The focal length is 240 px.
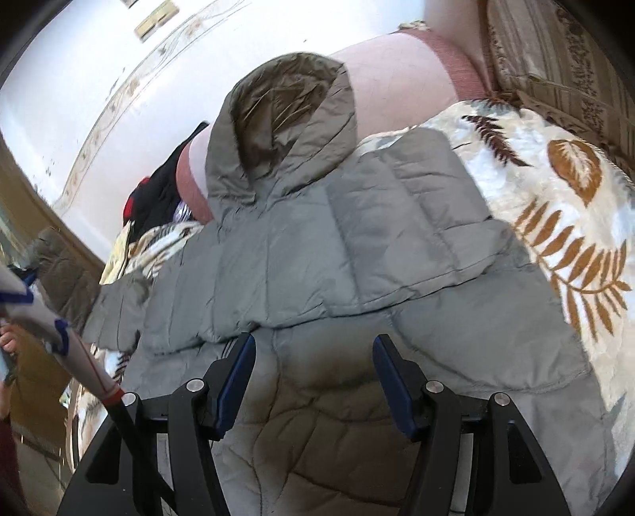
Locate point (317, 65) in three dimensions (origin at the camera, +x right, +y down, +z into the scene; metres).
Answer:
(0.006, -0.334, 0.286)

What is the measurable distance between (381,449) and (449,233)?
143mm

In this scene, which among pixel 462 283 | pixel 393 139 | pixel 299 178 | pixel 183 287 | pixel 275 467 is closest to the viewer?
pixel 275 467

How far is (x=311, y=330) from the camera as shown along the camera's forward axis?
17.6 cm

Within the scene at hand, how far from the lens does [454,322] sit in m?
0.126

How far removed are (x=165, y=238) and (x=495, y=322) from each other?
0.688 metres

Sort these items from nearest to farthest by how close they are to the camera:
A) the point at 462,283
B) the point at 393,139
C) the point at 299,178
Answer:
the point at 462,283, the point at 299,178, the point at 393,139

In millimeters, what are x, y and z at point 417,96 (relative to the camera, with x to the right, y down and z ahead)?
(204, -350, 355)

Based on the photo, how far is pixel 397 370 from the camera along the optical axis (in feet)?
0.271

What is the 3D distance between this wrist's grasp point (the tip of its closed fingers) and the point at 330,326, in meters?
0.044

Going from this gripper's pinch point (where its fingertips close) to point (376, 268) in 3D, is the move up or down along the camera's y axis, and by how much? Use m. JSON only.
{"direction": "up", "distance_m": 0.041}

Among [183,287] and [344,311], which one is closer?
[344,311]

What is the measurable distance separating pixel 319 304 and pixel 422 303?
0.237 ft

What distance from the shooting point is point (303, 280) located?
0.613 feet

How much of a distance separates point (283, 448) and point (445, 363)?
110 mm

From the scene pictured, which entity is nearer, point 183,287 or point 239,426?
point 239,426

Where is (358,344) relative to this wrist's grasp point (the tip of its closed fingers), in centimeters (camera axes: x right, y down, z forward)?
(2.8, 0.9, 2.2)

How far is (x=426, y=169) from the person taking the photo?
0.183 metres

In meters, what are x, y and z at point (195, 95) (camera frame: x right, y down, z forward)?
(-0.383, -0.575, 0.562)

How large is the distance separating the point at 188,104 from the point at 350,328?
84.7 centimetres

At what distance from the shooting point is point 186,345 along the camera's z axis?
22.4 centimetres

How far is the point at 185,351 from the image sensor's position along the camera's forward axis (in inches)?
9.10

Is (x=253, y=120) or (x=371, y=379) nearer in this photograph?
(x=371, y=379)

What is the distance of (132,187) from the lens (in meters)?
0.773

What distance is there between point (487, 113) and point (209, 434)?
0.533 meters

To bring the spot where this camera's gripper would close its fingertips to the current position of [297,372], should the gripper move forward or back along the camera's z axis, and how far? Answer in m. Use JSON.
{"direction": "forward", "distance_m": 0.029}

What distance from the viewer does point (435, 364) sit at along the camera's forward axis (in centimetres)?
11.7
